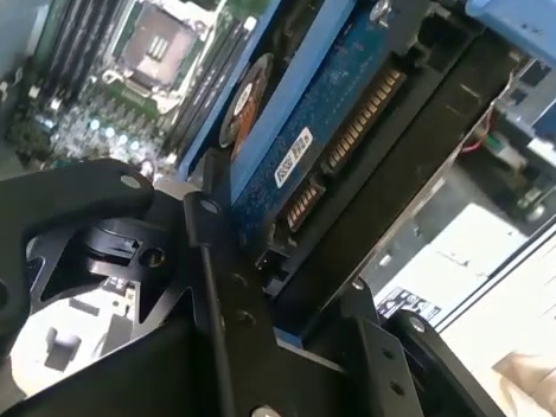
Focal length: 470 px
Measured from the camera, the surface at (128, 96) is 43 cm away.
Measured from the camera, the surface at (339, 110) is 10 cm away.
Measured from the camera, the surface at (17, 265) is 7 cm away.
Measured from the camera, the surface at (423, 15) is 9 cm away.
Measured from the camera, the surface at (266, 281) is 11 cm away.
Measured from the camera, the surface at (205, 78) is 43 cm away.
